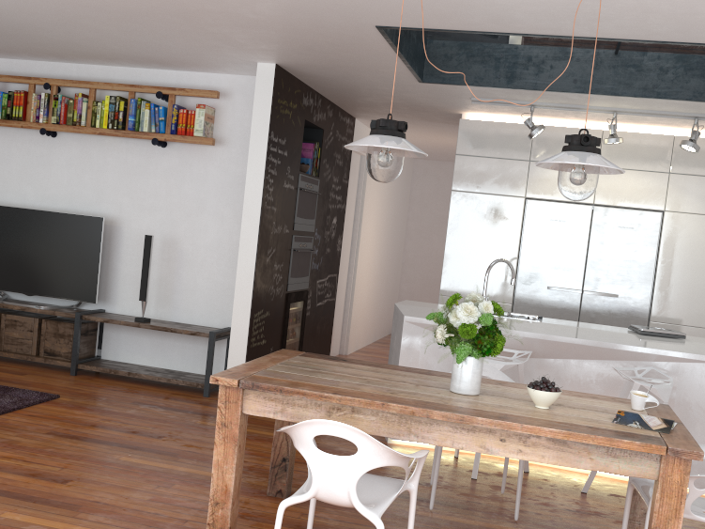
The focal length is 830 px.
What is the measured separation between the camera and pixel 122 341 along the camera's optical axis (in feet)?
22.7

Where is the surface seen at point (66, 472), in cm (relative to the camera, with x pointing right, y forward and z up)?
(-146, 423, -106)

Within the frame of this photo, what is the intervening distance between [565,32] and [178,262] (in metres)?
3.72

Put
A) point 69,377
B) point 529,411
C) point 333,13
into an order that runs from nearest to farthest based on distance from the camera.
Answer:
point 529,411 → point 333,13 → point 69,377

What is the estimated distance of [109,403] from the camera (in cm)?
580

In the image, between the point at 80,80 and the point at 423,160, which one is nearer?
the point at 80,80

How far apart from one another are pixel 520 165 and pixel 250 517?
4255 millimetres

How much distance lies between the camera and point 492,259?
7157 mm

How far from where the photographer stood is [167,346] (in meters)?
6.82

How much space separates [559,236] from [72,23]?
411 cm

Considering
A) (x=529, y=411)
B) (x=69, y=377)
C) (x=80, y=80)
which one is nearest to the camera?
(x=529, y=411)

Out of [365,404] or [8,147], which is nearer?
[365,404]

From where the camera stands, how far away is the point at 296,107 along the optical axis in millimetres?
6536

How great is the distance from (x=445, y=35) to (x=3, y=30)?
10.2 ft

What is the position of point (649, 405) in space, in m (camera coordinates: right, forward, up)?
(1.36, 3.80, -0.65)

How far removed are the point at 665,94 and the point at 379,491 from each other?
12.4 feet

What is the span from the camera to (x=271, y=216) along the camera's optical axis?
6.27 metres

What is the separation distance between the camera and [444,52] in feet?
19.7

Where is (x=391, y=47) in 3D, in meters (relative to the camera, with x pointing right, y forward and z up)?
(0.24, 5.04, 1.30)

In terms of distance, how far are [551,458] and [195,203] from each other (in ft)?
14.2

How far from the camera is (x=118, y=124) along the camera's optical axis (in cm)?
669

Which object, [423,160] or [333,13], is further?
[423,160]

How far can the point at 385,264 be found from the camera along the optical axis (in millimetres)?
10804
